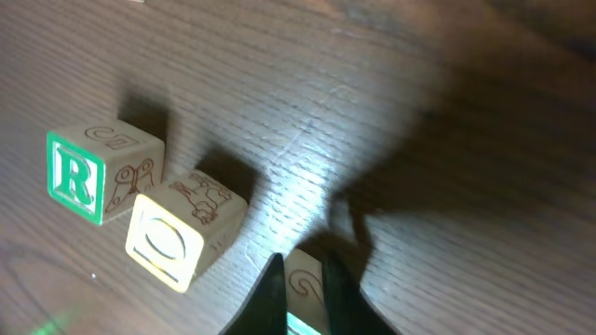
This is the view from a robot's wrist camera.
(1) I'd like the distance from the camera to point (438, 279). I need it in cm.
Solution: I'd estimate 10.5 centimeters.
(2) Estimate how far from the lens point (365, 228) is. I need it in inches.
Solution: Maybe 4.3 inches.
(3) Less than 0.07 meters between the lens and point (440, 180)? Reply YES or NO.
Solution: NO
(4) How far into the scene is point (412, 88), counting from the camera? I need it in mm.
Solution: I'd estimate 92 millimeters.
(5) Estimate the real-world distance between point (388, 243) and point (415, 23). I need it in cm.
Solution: 7.2 centimeters
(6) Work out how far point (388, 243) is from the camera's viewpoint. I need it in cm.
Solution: 10.8 centimeters, roughly.
